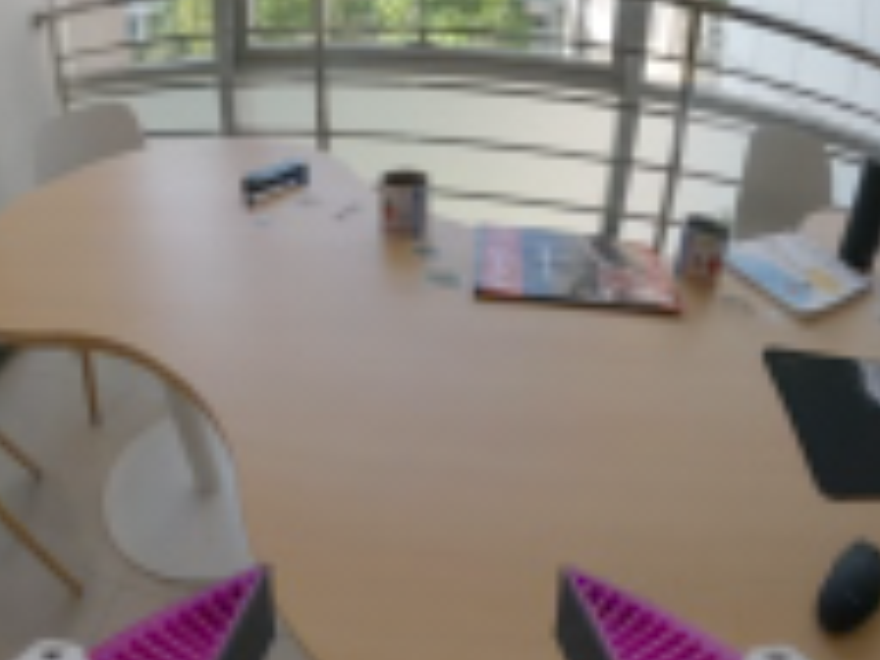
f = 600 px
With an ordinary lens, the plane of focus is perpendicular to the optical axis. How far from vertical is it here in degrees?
35
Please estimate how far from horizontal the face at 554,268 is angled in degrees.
1
